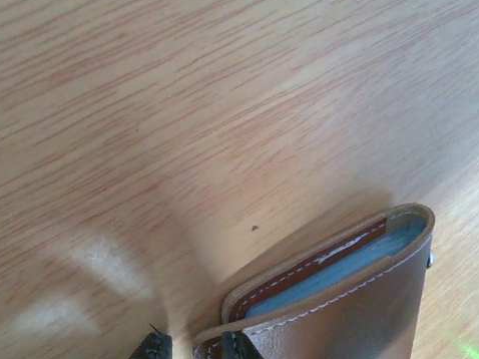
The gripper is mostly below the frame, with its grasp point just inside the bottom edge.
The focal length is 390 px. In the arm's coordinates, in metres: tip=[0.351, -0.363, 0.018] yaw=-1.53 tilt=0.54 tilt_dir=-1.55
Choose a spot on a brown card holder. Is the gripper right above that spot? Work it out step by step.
Brown card holder: at (329, 315)
Going straight down, the gripper lands at: (194, 351)
Gap right in the picture ~ 0.036 m
Gap up in the picture ~ 0.004 m
Picture right, in the arm's axes = (cos(yaw), sin(yaw)) = (cos(-1.53), sin(-1.53)) = (0.041, -0.999)
Picture up, in the arm's axes = (-sin(yaw), cos(yaw)) = (0.999, 0.041)
Move = gap right * picture right + gap up * picture up = 0.036 * (0.041, -0.999) + 0.004 * (0.999, 0.041) = (0.005, -0.036) m
New position = tip + move = (0.351, -0.363) + (0.005, -0.036) = (0.356, -0.399) m
Distance to move = sqrt(0.005**2 + (-0.036)**2) = 0.036 m
Lined up (within 0.02 m)? 0.036 >= 0.02, so no
